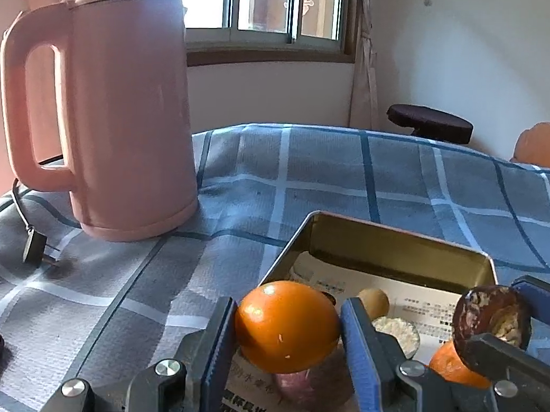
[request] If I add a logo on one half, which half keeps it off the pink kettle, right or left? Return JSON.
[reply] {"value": "right"}
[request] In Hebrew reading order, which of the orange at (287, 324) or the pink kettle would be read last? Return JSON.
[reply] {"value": "the pink kettle"}
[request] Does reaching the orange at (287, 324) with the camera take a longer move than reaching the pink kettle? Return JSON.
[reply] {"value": "no"}
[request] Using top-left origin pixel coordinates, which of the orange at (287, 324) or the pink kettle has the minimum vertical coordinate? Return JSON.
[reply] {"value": "the pink kettle"}
